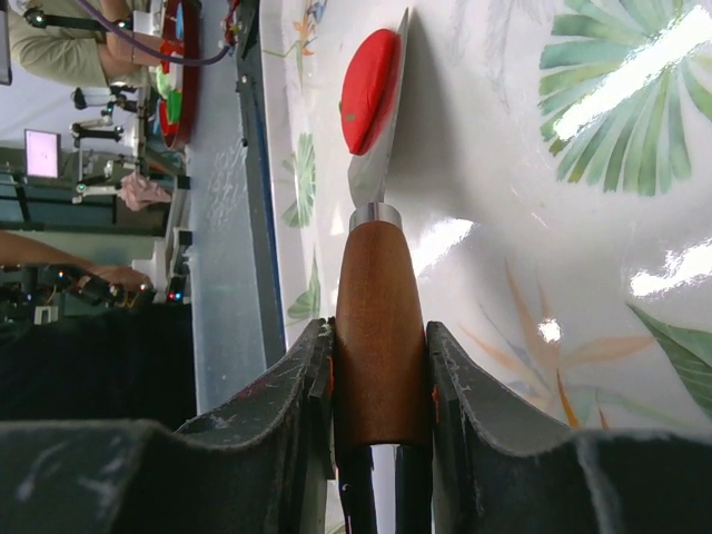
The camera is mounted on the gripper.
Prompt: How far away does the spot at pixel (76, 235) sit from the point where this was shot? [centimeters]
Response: The spot at pixel (76, 235) sits about 550.3 centimeters away.

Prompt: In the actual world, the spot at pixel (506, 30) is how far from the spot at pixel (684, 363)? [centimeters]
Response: Close to 12.1 centimeters.

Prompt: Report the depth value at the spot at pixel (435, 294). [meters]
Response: The depth is 0.199 meters.

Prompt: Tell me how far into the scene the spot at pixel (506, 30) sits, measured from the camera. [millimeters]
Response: About 162 millimeters.

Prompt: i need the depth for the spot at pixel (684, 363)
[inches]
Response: Roughly 4.2 inches.

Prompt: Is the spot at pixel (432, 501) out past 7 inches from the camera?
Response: no

